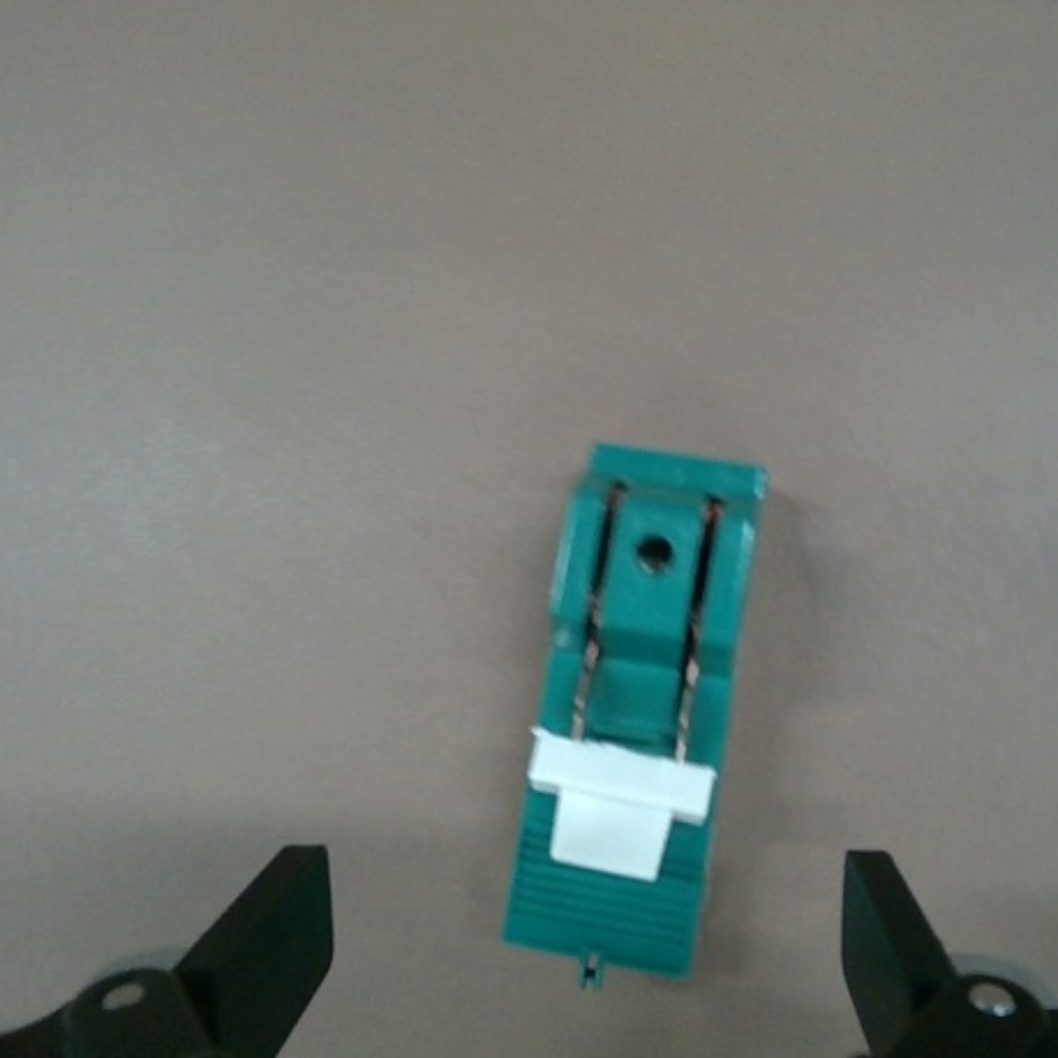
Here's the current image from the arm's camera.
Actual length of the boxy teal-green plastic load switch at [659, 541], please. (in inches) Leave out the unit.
4.9
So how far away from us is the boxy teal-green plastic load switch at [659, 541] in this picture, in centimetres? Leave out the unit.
19.6
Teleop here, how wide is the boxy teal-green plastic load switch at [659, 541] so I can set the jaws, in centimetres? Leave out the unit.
4.3
